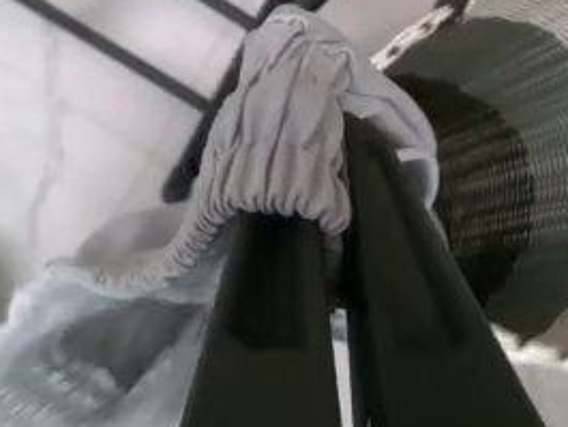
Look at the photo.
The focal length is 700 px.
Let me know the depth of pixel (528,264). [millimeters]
Somewhere near 857 mm.
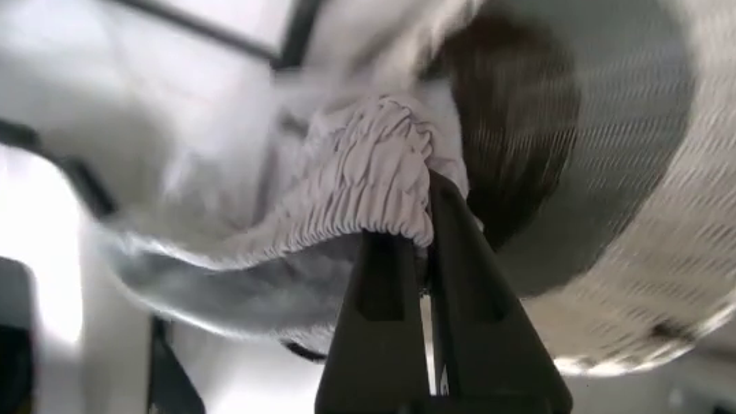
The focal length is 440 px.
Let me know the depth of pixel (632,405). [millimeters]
Somewhere near 918 mm.
